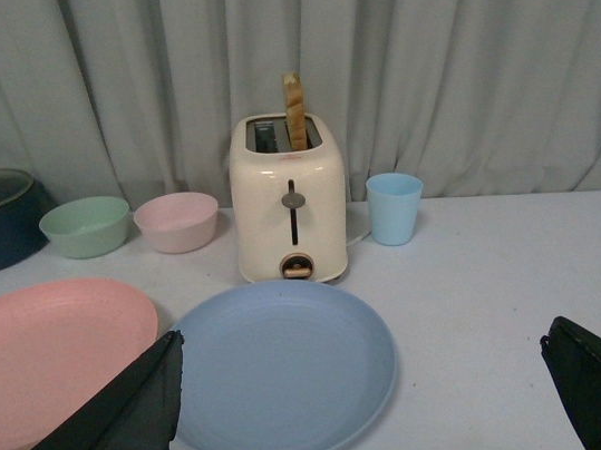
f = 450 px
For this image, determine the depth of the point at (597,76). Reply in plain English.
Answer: The point at (597,76) sits about 0.632 meters away.
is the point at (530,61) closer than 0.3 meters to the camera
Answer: no
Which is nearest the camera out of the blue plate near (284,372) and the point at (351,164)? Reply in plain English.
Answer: The blue plate near (284,372), I think.
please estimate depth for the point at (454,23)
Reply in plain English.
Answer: Close to 0.588 meters.
